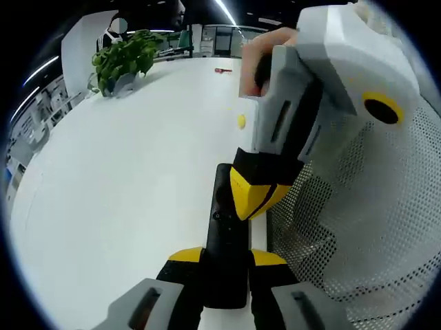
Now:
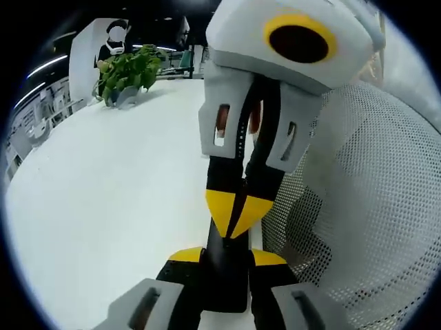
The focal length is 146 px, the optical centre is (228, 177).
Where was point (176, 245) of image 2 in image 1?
[179, 241]
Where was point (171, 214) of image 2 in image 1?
[173, 208]
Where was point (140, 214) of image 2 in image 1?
[143, 210]
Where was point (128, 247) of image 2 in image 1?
[134, 246]
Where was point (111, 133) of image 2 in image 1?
[110, 124]
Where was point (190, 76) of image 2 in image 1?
[190, 55]
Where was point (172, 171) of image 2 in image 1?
[173, 161]
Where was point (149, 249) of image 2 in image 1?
[154, 246]
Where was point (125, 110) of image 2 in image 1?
[124, 98]
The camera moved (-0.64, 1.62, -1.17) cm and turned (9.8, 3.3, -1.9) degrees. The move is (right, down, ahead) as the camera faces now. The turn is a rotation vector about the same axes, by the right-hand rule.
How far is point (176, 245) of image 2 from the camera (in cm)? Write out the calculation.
Same point in image 1: (179, 241)
Lens distortion: too large to triangulate
Depth by eye ≈ 12.5 cm
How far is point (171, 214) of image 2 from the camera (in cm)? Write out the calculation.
Same point in image 1: (173, 208)
Lens distortion: too large to triangulate
Depth by eye ≈ 14.9 cm
